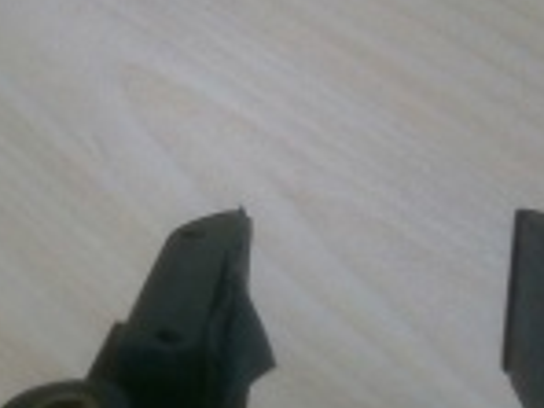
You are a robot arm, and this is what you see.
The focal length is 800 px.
**Question:** Less than 9 cm from the camera: is that where pixel column 314, row 130 is?
**Answer:** No

**Question:** Please tell me the depth of pixel column 163, row 181 as seen from the camera. Report lengths in cm. Tell me briefly.
**Answer:** Looking through the camera, pixel column 163, row 181 is about 18.5 cm away.

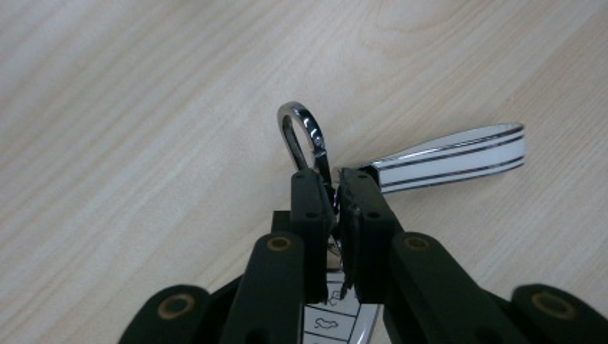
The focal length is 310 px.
**Question:** Less than 10 cm from the camera: is that where pixel column 109, row 184 is?
**Answer:** No

**Question:** Please tell me the depth of pixel column 366, row 168 as seen from the camera. Report lengths in cm. Tell me briefly.
**Answer:** Looking through the camera, pixel column 366, row 168 is about 12.9 cm away.

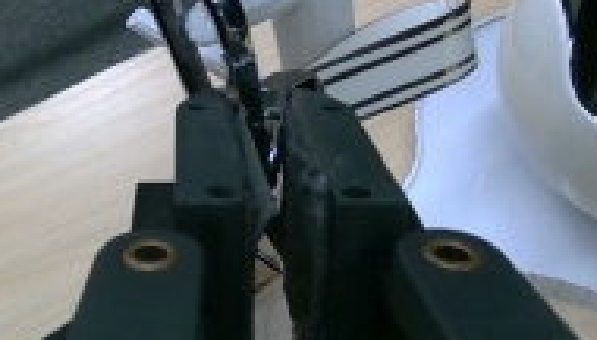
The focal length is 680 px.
**Question:** Less than 200 cm from the camera: is that where pixel column 48, row 11 is?
**Answer:** Yes

**Question:** Please tell me the depth of pixel column 366, row 303 as seen from the camera. Report lengths in cm. Tell me briefly.
**Answer:** Looking through the camera, pixel column 366, row 303 is about 8.5 cm away.

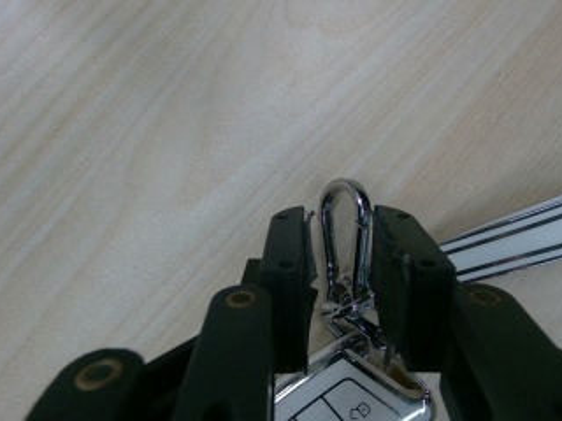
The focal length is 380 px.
**Question:** Less than 7 cm from the camera: is that where pixel column 6, row 328 is?
**Answer:** No

**Question:** Please tell me the depth of pixel column 432, row 125 as seen from the camera. Report lengths in cm. Tell me briefly.
**Answer:** Looking through the camera, pixel column 432, row 125 is about 12.7 cm away.

